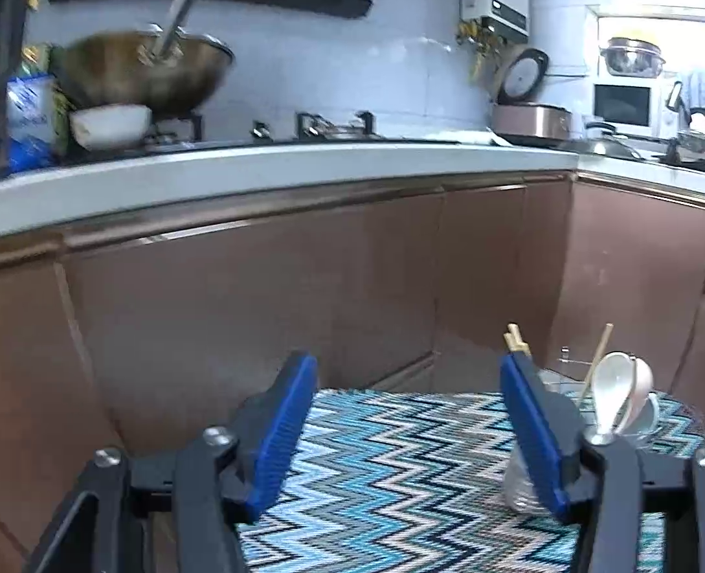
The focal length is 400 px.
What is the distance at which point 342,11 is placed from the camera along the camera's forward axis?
0.93 m

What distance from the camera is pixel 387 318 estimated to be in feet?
2.10

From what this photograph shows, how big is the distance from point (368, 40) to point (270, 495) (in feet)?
4.18

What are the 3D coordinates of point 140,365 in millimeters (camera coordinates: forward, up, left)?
(403, -93, 244)

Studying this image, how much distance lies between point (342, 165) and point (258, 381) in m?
0.30

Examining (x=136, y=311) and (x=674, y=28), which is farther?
(x=674, y=28)

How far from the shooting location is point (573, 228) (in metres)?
1.01

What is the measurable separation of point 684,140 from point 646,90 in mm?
248

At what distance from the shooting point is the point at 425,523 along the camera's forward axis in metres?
0.35

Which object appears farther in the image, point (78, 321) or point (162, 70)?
point (162, 70)

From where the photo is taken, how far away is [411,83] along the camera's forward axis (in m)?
1.22

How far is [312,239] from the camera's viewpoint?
50.1 centimetres

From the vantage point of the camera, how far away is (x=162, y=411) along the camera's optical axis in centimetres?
43.5

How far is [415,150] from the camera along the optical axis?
55.6 cm

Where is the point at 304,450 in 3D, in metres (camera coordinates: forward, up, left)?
(0.458, -0.200, 0.063)

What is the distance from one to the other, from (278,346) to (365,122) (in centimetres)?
48.8

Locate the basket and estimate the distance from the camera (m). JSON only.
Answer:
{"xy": [641, 416], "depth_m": 0.287}
